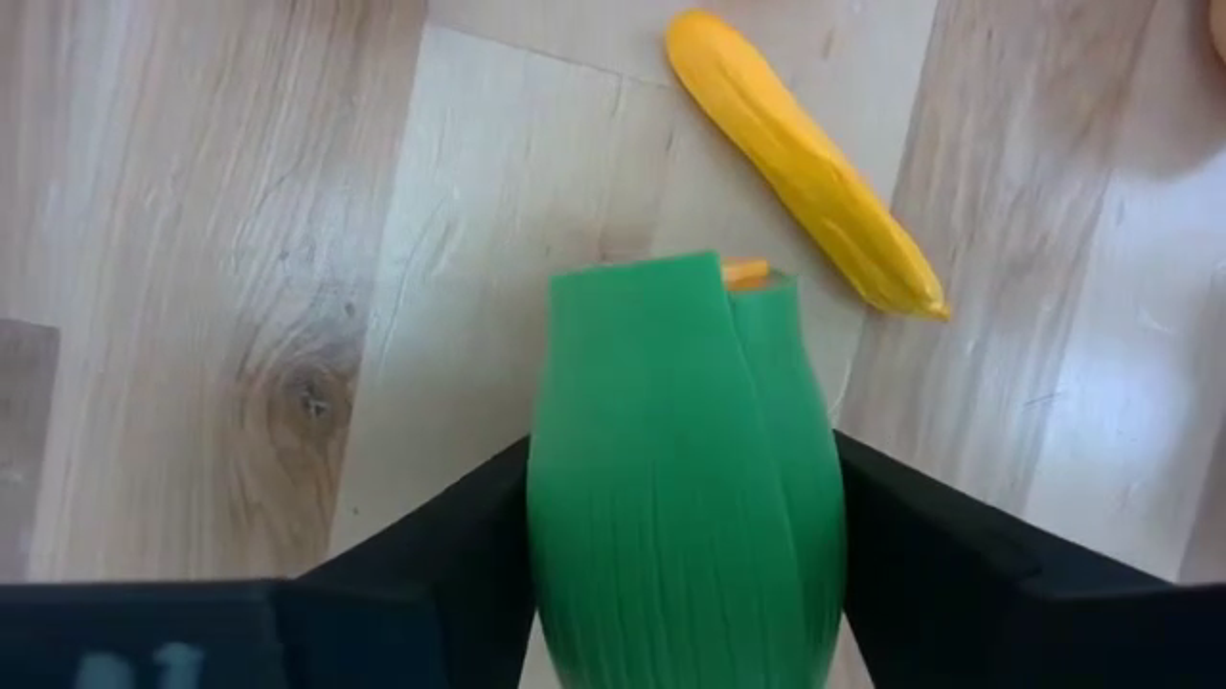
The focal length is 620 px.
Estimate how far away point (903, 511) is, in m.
0.076
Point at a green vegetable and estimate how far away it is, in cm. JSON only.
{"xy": [682, 500], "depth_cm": 7.3}
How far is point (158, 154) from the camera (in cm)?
9.4
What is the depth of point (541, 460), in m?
0.082
